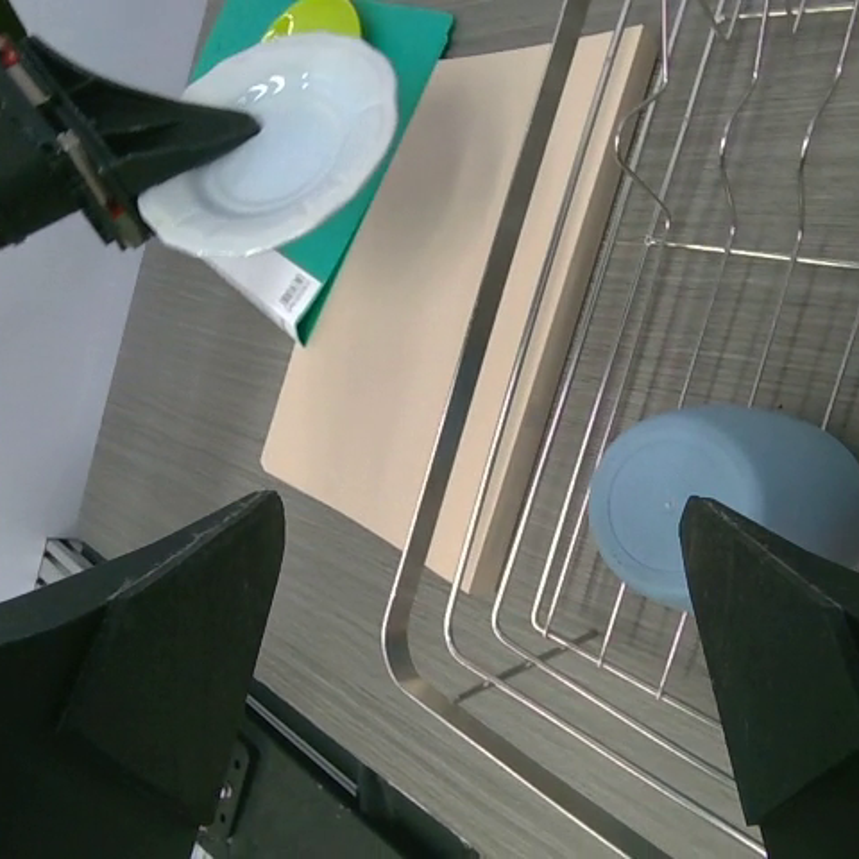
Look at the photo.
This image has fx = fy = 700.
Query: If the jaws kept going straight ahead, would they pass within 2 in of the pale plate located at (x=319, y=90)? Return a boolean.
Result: False
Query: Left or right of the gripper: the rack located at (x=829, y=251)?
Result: In the photo, the rack located at (x=829, y=251) is found to the right of the gripper.
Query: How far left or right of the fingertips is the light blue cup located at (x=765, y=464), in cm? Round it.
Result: The lateral move that lines the hand up with the light blue cup located at (x=765, y=464) is 8 cm to the right.
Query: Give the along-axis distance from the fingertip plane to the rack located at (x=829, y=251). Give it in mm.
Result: In the pointing direction, the distance still to close between the jaws and the rack located at (x=829, y=251) is 173 mm.
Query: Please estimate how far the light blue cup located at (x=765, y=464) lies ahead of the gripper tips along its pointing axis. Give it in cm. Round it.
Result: Moving straight along its axis, the tool tip reaches the level of the light blue cup located at (x=765, y=464) after 3 cm.
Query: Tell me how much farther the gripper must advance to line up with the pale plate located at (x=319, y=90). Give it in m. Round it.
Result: The approach depth from the fingertips to the pale plate located at (x=319, y=90) is about 0.30 m.
